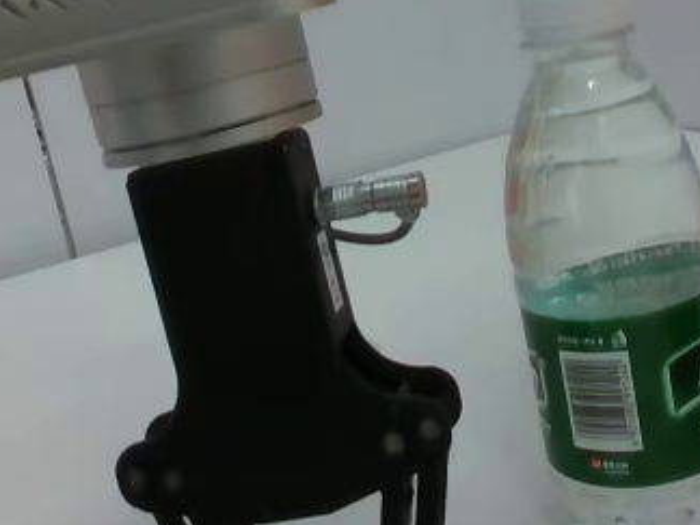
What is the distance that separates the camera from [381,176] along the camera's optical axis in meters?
0.95

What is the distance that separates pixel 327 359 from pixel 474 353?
0.28m

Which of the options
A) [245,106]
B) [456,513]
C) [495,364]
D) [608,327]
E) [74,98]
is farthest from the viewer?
[74,98]

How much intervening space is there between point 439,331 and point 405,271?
0.10 meters

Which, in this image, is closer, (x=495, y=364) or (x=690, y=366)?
(x=690, y=366)

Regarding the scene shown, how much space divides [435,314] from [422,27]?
0.36 m

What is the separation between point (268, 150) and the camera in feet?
0.98

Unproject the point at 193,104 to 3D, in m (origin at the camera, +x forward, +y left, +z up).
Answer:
(0.297, 0.036, 0.036)

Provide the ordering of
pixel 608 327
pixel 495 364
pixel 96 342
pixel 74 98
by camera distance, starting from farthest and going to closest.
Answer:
pixel 74 98
pixel 96 342
pixel 495 364
pixel 608 327

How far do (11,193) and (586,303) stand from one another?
0.59 m

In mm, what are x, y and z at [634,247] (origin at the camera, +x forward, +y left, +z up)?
(368, -80, 4)

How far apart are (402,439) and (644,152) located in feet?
0.38

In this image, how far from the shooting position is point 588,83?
0.37 m

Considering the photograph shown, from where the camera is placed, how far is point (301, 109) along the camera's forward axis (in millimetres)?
309

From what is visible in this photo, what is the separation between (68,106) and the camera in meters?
0.88

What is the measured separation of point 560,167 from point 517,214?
2.1 centimetres

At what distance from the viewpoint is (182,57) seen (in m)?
0.29

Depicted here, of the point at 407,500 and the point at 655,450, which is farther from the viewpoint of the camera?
the point at 655,450

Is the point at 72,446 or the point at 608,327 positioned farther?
the point at 72,446

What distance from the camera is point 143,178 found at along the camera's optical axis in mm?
305

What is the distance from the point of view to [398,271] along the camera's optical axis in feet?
2.37

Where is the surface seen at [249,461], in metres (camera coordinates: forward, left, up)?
(0.319, 0.024, -0.048)

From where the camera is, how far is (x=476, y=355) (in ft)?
1.93
